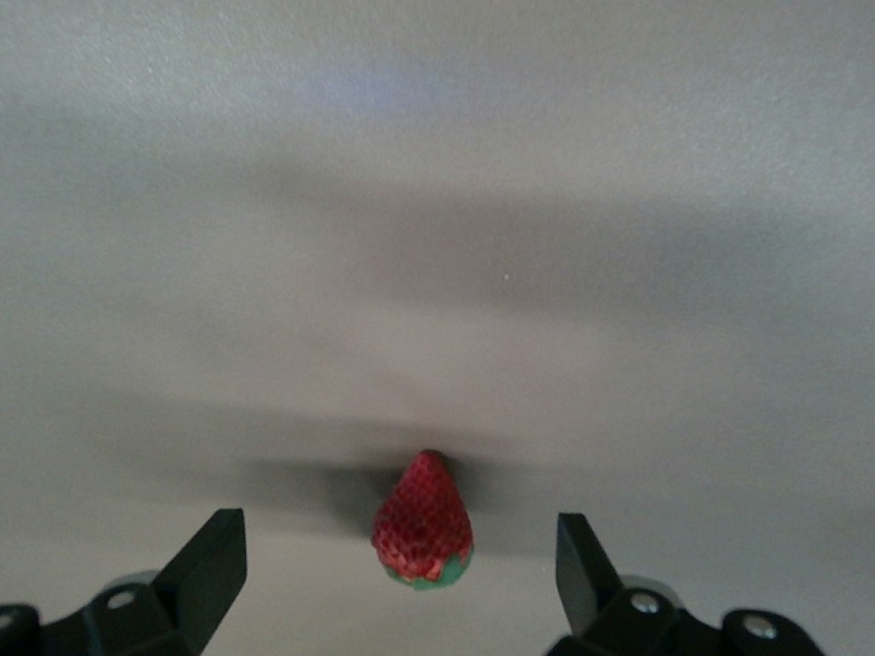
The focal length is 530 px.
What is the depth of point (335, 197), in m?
0.14
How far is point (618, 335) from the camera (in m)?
0.16
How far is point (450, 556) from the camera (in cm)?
15.4
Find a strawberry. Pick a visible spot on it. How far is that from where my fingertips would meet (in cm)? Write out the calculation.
Where the fingertips would meet: pixel (406, 522), depth ≈ 16.4 cm
Strawberry: pixel (423, 525), depth ≈ 15.4 cm
Ahead = object depth − fingertip depth = 15.4 − 16.4 = -1.0 cm
Right of the fingertips ≈ 0.6 cm
Down from the fingertips ≈ -0.3 cm
Distance = √(ahead² + right² + down²) = √((-1.0)² + 0.6² + (-0.3)²) = 1.2 cm
